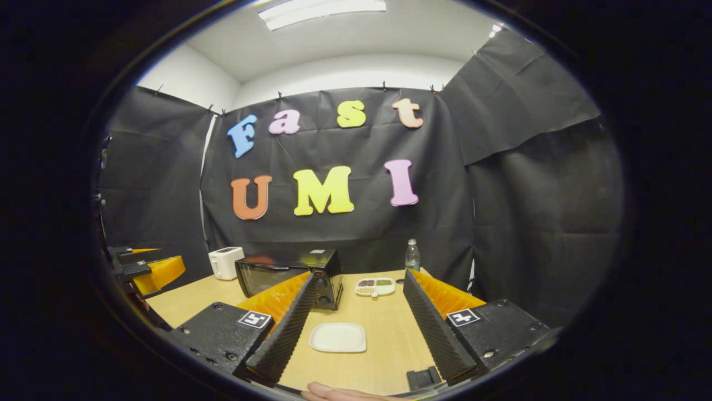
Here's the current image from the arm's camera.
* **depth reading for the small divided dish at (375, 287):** 626 millimeters
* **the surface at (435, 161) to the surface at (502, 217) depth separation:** 362 millimeters
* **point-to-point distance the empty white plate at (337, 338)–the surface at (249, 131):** 1517 millimeters
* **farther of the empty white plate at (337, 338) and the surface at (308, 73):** the surface at (308, 73)
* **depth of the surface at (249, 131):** 1112 millimeters
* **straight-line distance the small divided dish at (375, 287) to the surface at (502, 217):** 696 millimeters
